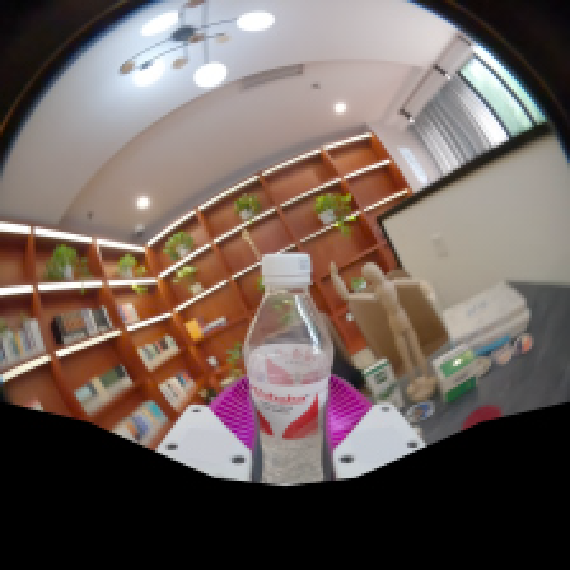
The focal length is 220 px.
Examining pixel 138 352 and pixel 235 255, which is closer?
pixel 138 352

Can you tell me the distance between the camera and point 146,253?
226.7cm

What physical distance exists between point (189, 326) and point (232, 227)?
1252mm

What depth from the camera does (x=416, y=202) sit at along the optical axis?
833 millimetres

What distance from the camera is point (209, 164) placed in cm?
184.3

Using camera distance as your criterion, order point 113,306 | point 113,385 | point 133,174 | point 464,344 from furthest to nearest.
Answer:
point 113,306 → point 133,174 → point 113,385 → point 464,344

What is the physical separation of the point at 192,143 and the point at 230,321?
6.202 feet

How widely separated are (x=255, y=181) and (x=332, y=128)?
1.131m

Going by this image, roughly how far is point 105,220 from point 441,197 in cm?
255.6

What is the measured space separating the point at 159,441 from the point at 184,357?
1.365 meters

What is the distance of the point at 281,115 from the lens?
1.591 meters

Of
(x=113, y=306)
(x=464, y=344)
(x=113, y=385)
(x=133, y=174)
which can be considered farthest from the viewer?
(x=113, y=306)

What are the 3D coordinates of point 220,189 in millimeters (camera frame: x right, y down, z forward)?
(-743, -1069, 2281)

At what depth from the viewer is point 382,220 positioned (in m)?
1.218

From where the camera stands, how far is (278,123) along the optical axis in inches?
66.72

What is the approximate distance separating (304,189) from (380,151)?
45.49 inches

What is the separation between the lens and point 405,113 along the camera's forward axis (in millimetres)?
1857

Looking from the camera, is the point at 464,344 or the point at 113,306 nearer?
the point at 464,344

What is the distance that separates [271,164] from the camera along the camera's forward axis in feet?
7.635

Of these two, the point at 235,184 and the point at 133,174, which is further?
the point at 235,184

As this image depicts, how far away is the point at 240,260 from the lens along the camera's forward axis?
2442mm

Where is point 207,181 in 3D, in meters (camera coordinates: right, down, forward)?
(-0.845, -1.101, 2.112)

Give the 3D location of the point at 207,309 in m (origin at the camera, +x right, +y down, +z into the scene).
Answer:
(-0.917, 0.291, 2.485)
